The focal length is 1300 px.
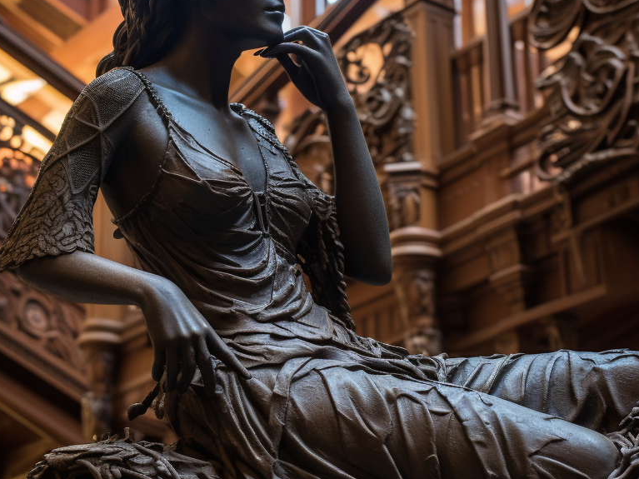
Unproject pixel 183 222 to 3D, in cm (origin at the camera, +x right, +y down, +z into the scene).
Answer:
(-21, -3, 198)

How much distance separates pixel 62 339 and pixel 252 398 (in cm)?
635

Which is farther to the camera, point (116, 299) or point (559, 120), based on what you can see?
point (559, 120)

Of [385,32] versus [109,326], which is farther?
[109,326]

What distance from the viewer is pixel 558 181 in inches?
196

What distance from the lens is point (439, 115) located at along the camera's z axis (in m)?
6.05

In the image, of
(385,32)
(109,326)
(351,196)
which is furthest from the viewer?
(109,326)

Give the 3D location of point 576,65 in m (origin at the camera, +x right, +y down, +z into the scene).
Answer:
(0.98, -0.67, 4.98)

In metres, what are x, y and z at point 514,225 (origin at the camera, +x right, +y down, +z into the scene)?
(0.80, -0.06, 5.36)

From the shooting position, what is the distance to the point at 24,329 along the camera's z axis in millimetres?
7750

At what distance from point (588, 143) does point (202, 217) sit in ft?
10.4

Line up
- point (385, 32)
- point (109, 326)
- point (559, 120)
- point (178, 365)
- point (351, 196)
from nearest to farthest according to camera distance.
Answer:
point (178, 365)
point (351, 196)
point (559, 120)
point (385, 32)
point (109, 326)

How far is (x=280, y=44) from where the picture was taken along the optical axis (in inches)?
83.9

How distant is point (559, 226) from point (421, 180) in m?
0.82

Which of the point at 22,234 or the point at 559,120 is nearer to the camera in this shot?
the point at 22,234

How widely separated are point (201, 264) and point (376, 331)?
13.5ft

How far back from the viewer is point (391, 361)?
78.1 inches

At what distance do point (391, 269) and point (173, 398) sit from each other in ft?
1.70

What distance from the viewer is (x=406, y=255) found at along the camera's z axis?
5562mm

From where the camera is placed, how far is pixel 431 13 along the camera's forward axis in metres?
6.20

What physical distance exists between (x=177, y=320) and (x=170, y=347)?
4 centimetres

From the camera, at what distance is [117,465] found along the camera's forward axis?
5.67 ft

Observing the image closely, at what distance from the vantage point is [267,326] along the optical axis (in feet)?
6.39
